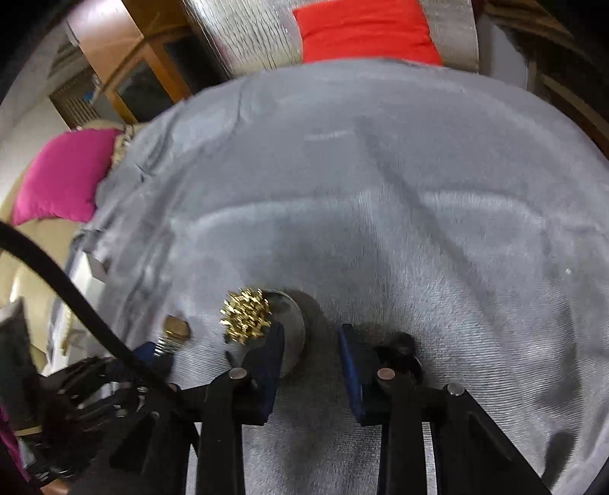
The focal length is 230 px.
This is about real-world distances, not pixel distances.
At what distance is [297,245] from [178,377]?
5.52 inches

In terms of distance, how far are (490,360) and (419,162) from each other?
0.165 m

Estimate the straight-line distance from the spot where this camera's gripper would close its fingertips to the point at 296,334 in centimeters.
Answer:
1.0

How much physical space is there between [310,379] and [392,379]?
0.058m

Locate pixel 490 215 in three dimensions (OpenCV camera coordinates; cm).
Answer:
(13.2, -3.8, 12.8)

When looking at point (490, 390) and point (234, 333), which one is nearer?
point (490, 390)

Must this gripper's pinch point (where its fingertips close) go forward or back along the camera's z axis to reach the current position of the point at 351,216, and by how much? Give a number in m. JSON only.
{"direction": "forward", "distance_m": 0.036}

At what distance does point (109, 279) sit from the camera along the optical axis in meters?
0.226

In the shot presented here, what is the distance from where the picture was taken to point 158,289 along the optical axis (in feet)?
0.716

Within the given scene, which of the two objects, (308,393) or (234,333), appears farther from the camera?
(234,333)

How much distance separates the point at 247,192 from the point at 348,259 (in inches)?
5.62

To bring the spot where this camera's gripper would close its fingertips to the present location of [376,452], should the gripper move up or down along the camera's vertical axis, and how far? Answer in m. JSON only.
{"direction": "down", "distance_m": 0.056}

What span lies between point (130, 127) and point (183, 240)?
2.538 feet

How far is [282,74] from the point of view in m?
0.409

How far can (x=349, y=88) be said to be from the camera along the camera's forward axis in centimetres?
33.0

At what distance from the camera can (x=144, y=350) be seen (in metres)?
0.154

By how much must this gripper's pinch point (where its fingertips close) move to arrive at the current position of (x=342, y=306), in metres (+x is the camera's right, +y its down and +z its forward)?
(0.019, -0.014, 0.006)

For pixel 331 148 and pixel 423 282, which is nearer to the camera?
pixel 423 282

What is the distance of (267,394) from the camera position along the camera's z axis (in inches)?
2.84

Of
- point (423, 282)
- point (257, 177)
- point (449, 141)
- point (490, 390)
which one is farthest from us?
point (257, 177)

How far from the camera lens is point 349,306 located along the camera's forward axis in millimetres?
134

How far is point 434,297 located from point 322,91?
0.436m

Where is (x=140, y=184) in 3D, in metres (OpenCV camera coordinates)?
(-0.439, -0.220, 0.469)

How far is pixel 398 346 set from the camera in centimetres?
10.3

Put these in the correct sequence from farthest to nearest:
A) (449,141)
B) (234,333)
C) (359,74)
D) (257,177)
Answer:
(359,74)
(257,177)
(449,141)
(234,333)

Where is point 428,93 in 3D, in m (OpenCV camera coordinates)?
(0.185, -0.268, 0.248)

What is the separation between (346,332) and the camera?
0.109 m
